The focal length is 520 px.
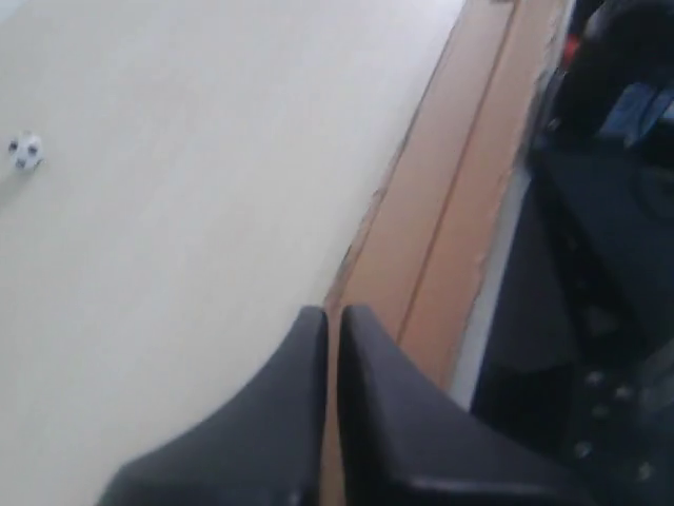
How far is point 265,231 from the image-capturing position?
1.686 ft

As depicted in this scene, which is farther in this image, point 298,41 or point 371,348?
point 298,41

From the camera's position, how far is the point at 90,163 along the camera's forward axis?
575 millimetres

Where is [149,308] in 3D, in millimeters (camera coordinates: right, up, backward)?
(-169, -72, -474)

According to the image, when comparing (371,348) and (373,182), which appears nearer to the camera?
(371,348)

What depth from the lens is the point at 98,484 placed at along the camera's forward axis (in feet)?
1.294

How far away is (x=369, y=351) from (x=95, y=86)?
65.8cm

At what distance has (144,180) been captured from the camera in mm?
558

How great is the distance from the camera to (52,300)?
0.484 m

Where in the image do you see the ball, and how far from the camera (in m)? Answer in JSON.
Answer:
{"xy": [26, 151], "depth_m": 0.589}

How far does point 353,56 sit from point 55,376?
0.475 meters

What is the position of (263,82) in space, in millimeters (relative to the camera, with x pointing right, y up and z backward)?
(-87, 179, -632)

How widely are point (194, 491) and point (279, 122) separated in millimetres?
568

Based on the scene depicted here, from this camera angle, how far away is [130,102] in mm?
625

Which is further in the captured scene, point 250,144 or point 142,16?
point 142,16

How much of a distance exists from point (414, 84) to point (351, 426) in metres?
0.566

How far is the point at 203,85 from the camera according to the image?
0.634m

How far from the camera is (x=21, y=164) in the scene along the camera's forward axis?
0.580 meters
